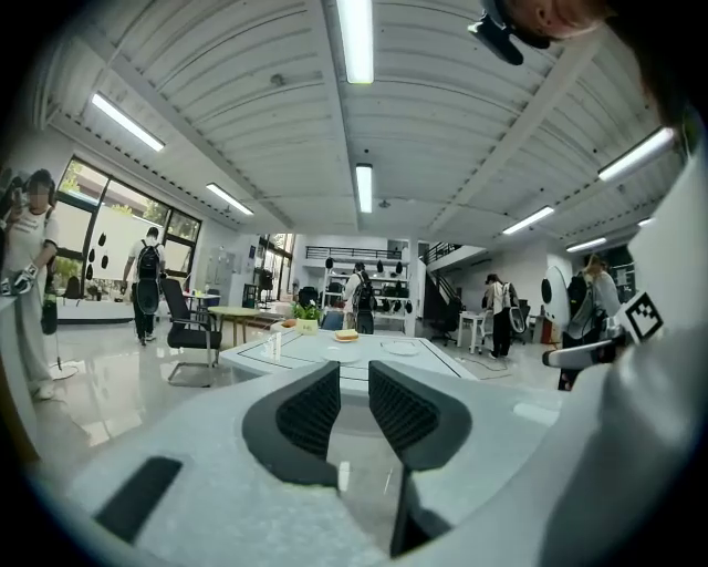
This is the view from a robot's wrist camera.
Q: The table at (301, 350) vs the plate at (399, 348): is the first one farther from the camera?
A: no
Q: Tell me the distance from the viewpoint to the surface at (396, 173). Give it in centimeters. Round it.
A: approximately 227 cm
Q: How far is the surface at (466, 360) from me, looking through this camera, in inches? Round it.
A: approximately 95 in
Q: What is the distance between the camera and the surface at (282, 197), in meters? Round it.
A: approximately 3.05 m
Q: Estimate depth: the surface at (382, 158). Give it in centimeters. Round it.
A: approximately 201 cm
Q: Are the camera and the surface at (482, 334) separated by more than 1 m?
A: yes
